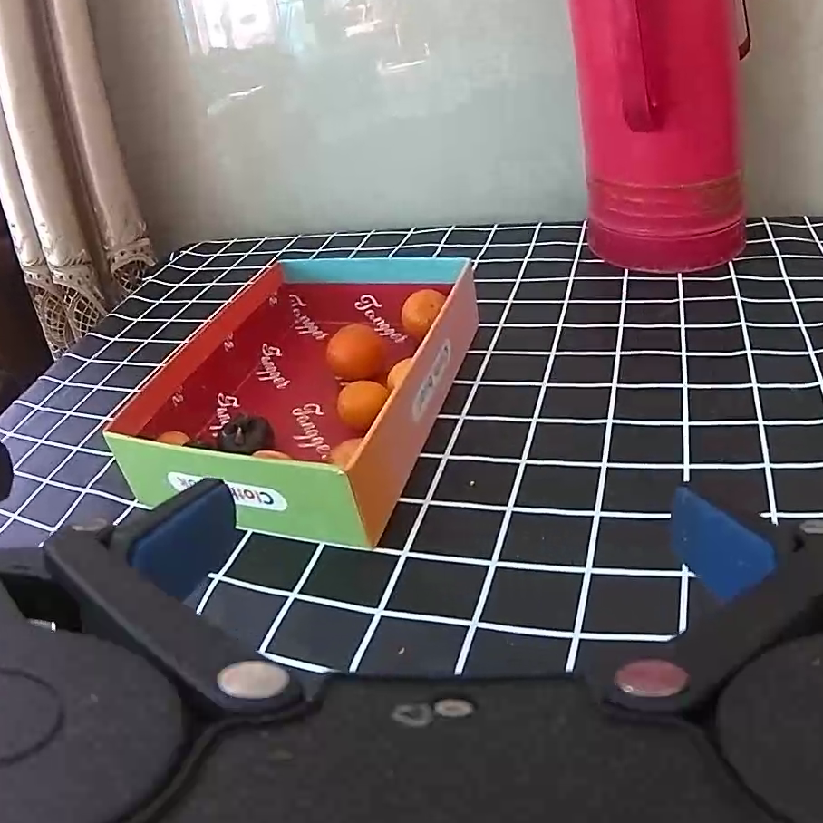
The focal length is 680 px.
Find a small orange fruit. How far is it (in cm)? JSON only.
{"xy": [353, 352], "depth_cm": 45.3}
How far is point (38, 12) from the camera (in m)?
0.622
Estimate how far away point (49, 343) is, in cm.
77.9
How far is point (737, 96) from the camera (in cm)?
50.5
